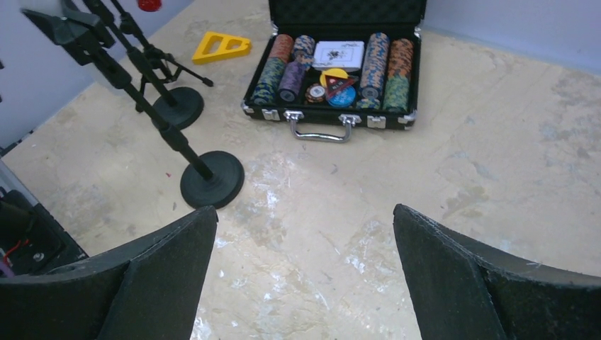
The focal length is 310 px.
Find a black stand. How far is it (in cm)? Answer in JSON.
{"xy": [211, 182], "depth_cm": 50.1}
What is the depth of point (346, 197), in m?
0.464
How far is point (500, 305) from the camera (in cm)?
6.8
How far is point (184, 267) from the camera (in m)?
0.109
